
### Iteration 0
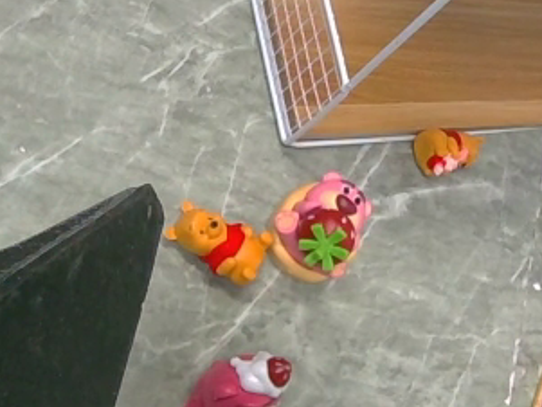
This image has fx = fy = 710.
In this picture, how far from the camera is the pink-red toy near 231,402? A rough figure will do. 333mm
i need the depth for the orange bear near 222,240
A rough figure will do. 382mm

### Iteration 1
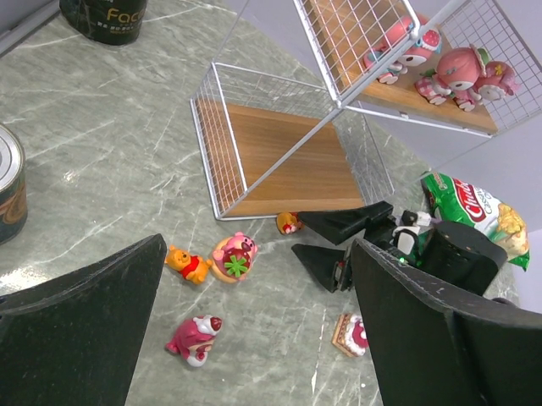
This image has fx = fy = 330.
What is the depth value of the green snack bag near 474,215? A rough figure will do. 681mm
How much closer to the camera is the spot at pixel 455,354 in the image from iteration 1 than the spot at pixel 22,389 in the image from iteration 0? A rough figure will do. 39mm
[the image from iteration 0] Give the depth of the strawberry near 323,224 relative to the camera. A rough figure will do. 376mm

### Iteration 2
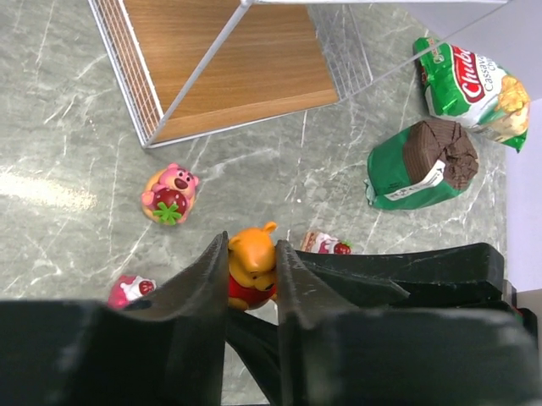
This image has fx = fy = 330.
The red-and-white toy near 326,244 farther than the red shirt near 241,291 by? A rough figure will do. 262mm
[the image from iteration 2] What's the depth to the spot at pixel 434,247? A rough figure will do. 602mm
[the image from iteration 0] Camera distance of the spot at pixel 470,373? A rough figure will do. 443mm
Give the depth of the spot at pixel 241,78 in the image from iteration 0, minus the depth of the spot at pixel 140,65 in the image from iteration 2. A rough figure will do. 92mm
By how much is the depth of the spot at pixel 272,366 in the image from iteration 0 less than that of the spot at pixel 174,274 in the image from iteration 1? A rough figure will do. 51mm
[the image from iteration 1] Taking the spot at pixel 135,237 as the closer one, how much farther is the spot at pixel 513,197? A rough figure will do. 486mm
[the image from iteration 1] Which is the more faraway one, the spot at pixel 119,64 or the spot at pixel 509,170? the spot at pixel 509,170
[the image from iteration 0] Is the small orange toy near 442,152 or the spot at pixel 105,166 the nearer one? the spot at pixel 105,166
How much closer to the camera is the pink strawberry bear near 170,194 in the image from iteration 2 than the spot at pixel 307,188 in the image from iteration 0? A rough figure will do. 107mm
